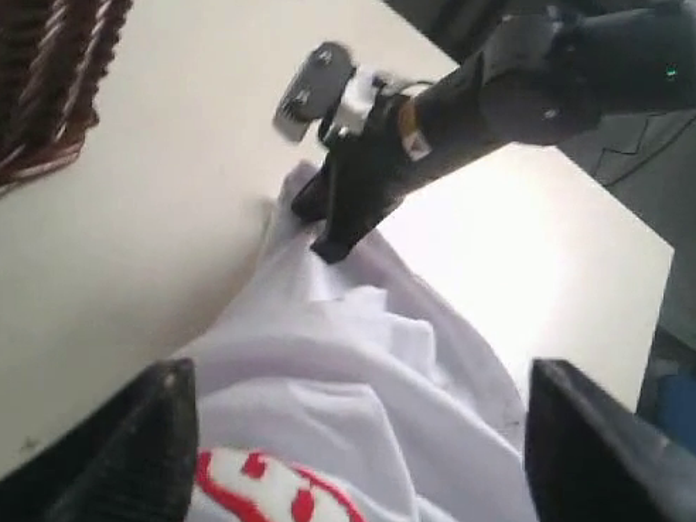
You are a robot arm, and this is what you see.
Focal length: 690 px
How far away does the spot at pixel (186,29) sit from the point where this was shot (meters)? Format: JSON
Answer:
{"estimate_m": 0.643}
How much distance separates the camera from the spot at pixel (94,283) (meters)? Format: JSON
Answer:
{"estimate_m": 0.429}
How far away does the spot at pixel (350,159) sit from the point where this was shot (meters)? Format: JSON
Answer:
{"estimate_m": 0.438}
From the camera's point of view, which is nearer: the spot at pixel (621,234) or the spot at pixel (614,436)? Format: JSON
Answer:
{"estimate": "spot at pixel (614,436)"}
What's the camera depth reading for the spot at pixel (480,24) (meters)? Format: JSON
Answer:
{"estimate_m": 2.450}
